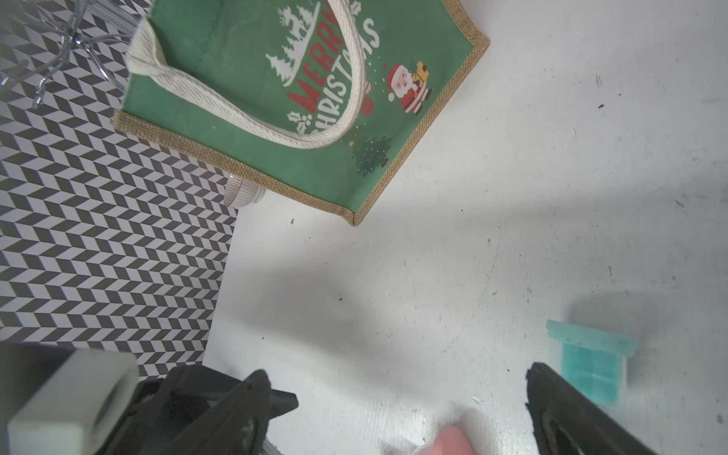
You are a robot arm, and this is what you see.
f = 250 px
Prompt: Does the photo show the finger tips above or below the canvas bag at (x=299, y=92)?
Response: below

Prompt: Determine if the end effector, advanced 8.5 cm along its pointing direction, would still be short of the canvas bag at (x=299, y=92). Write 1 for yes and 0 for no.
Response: 1

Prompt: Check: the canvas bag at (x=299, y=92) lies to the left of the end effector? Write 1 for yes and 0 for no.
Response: 1

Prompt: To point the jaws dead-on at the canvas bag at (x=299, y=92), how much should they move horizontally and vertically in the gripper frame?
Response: 7.6 cm left / 9.4 cm up

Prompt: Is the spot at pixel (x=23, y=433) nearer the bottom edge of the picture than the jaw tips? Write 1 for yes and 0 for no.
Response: 1

